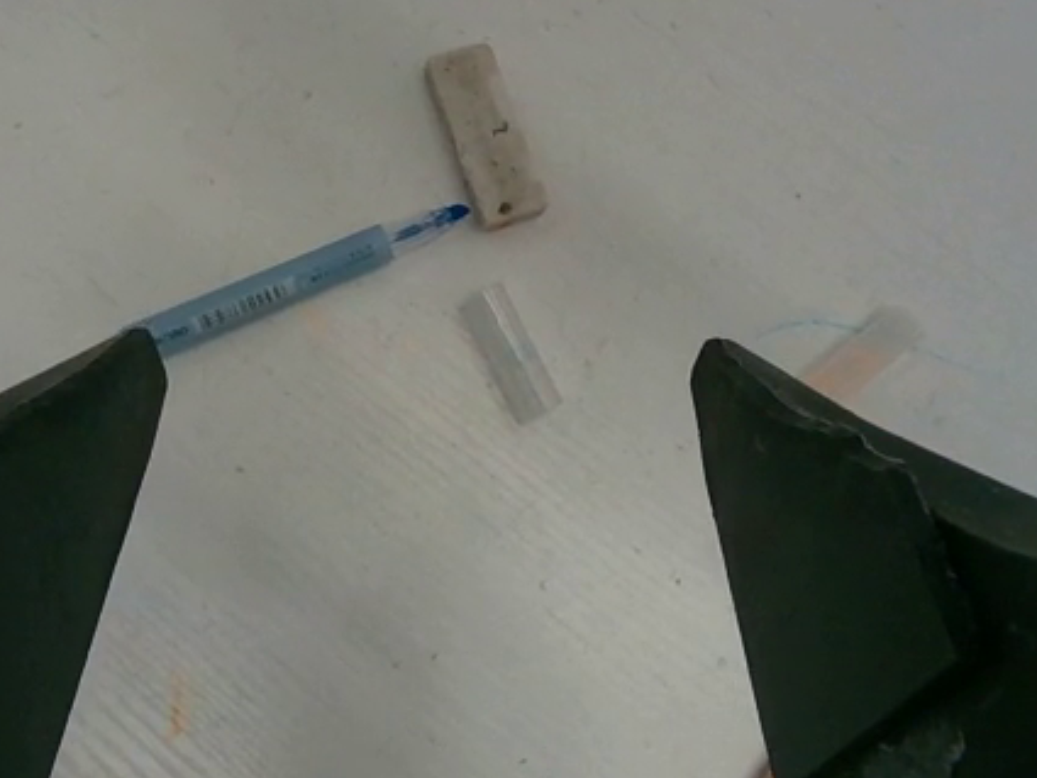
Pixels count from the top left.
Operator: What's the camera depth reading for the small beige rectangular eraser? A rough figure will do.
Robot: It's about 282 mm away.
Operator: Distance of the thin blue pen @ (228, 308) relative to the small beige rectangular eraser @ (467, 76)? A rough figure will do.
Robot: Looks like 96 mm.
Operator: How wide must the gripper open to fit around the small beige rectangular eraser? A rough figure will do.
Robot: About 19 mm.
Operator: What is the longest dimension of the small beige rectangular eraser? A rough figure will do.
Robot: My estimate is 55 mm.
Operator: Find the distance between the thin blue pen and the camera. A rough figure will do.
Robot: 257 mm, roughly.
